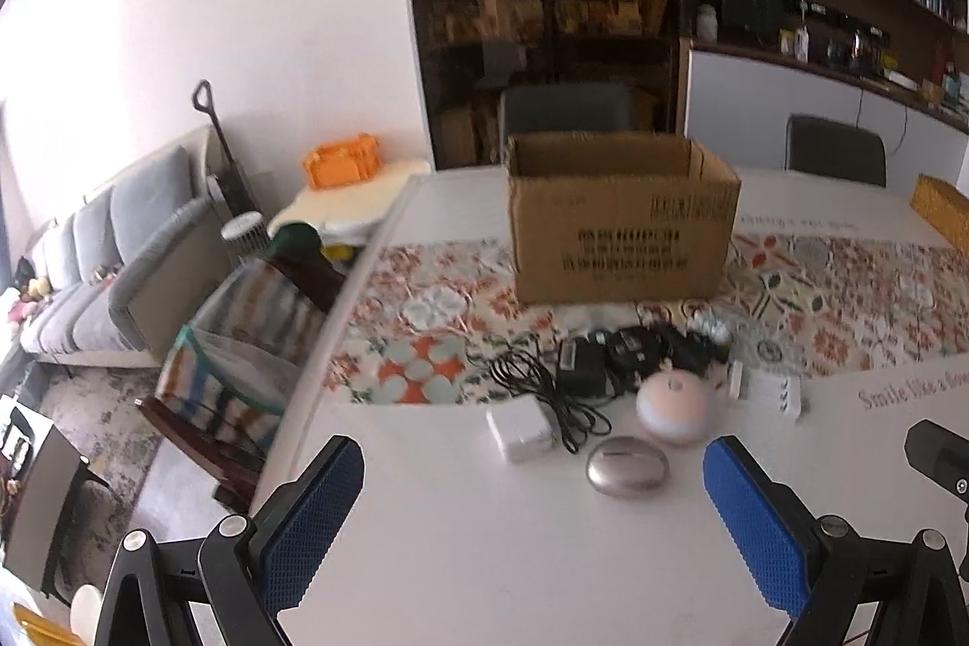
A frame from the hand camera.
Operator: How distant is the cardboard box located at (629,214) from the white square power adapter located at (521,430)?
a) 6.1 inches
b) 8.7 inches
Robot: b)
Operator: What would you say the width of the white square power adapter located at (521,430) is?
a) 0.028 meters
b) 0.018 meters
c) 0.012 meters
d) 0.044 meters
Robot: d)
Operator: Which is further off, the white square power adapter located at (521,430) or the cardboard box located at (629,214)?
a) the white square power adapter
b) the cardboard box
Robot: b)
